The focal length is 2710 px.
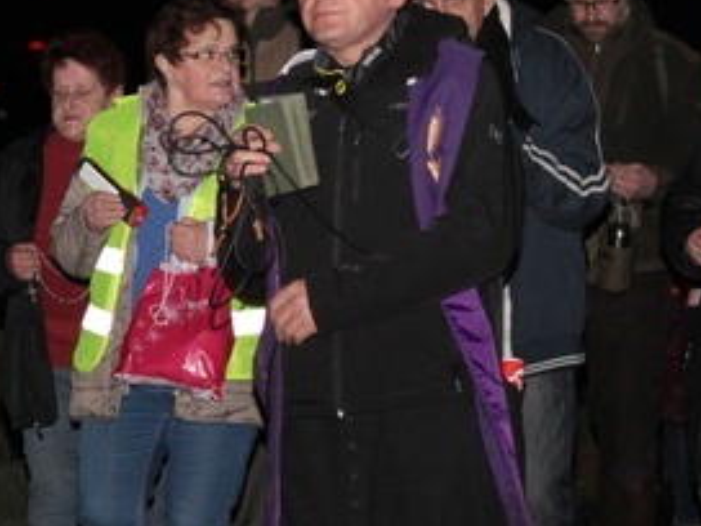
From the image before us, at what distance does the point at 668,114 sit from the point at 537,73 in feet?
5.75

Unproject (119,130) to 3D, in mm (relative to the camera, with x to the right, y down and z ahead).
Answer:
(-682, -394, 8020)

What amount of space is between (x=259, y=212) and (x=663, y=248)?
202 cm

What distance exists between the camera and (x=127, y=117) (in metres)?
8.03

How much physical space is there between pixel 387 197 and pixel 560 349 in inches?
84.8

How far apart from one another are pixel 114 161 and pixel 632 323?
2702mm

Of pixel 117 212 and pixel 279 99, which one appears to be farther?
pixel 117 212

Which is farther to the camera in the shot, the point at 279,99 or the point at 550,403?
the point at 550,403

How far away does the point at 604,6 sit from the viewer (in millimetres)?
9703

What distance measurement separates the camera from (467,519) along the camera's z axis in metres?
6.52

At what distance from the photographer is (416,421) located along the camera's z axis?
650 centimetres

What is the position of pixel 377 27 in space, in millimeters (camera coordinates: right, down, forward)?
(64, -565, 6554)

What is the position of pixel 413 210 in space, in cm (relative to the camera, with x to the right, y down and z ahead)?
(15, -12, 647)

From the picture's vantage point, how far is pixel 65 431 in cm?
907

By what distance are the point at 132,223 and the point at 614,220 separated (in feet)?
7.78

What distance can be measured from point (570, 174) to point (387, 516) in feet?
6.30

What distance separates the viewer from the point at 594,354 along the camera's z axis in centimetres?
1013

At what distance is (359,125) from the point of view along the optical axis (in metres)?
6.51

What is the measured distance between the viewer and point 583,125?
8.16 m

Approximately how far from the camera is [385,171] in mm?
6492

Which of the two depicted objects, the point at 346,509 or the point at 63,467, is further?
the point at 63,467
